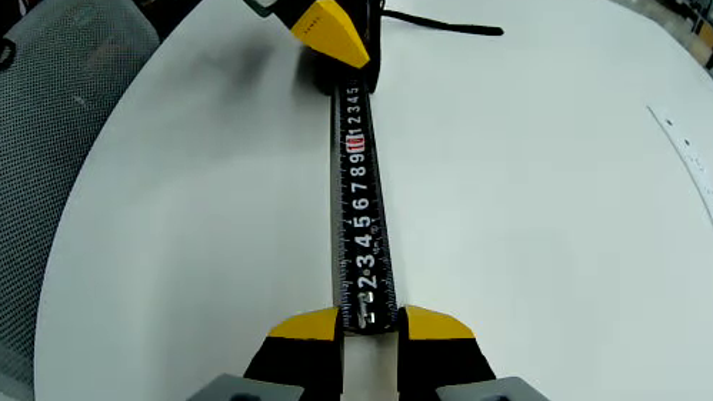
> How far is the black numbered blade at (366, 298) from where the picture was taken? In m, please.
Approximately 0.111m
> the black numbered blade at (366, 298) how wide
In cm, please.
Approximately 2.3cm
